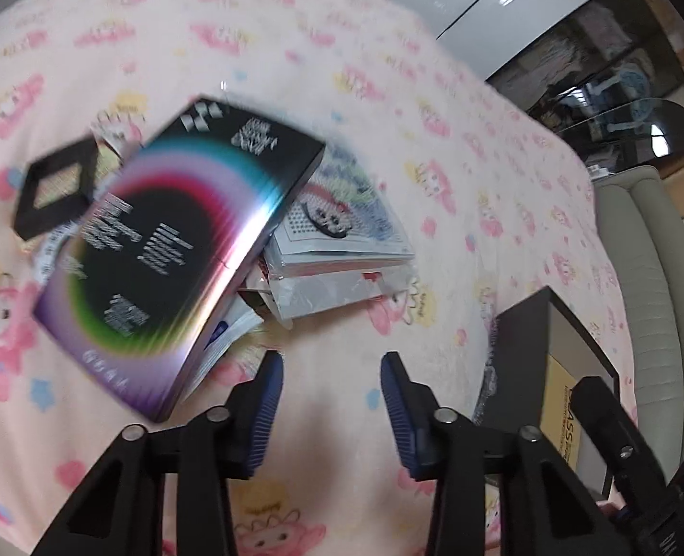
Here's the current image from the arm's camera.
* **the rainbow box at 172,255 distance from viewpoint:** 0.124 meters
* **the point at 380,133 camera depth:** 0.360 meters
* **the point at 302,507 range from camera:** 0.169 meters
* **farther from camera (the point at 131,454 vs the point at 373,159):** The point at 373,159
